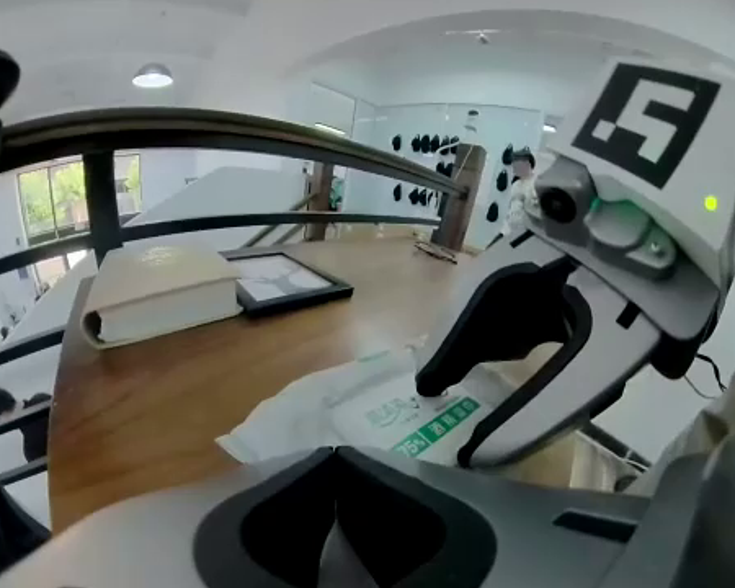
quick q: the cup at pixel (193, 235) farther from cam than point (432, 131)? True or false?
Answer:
I can't tell, because I don't see any cup.
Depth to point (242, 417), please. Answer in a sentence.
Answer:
It's roughly 13.7 centimetres from the lens.
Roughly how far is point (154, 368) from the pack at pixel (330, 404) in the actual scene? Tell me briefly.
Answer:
Around 15.6 centimetres, point to point.
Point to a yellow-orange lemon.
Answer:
I can't tell, because I don't see any yellow-orange lemon.
